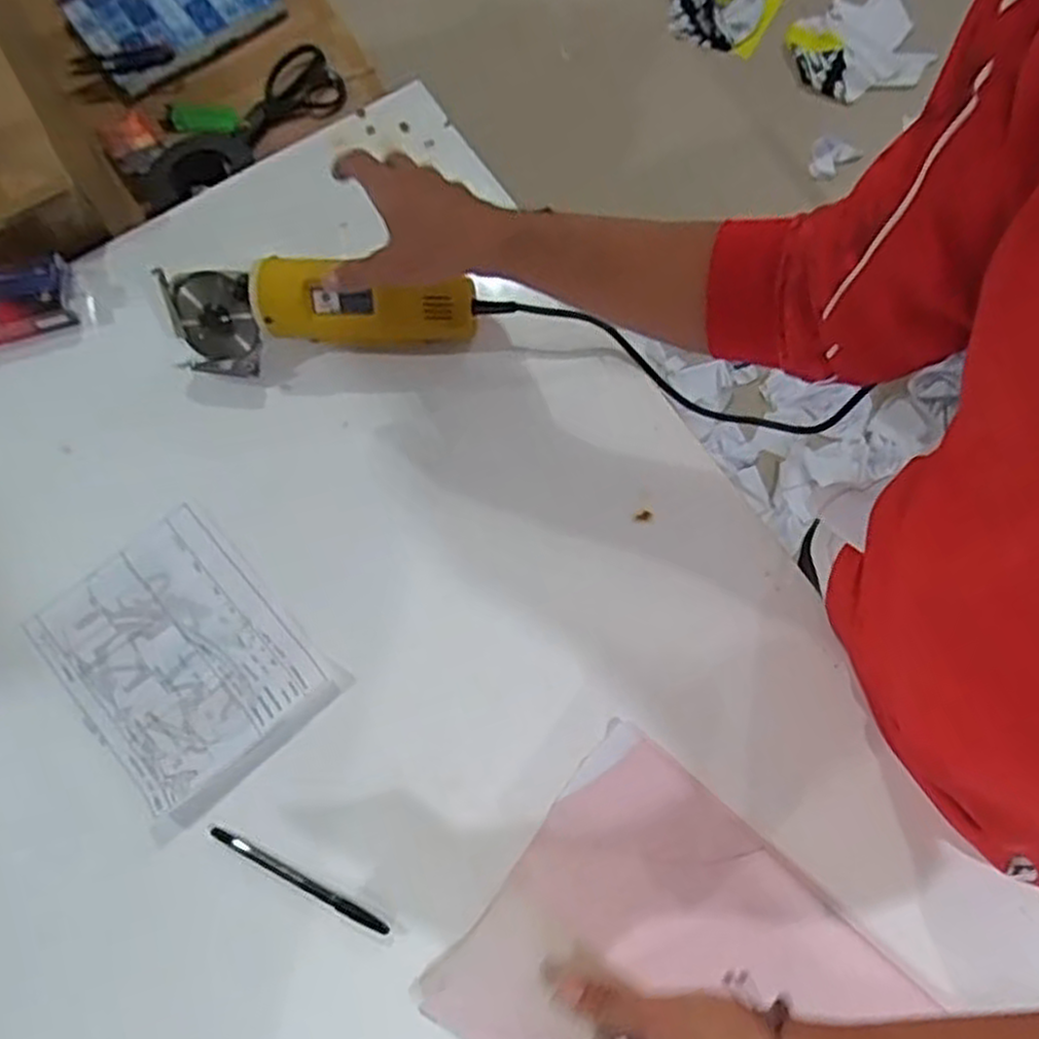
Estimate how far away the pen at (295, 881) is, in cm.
55.4
